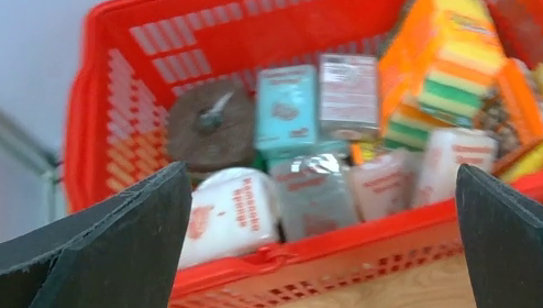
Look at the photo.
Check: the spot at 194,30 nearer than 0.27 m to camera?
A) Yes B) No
B

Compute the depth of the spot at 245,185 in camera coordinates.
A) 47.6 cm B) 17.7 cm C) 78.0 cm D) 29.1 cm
A

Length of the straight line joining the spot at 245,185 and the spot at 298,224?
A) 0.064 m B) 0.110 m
A

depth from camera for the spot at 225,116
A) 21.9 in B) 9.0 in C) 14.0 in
A

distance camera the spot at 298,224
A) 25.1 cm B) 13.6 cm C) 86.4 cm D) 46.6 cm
D

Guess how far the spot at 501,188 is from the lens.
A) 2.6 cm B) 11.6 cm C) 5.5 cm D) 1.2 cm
B

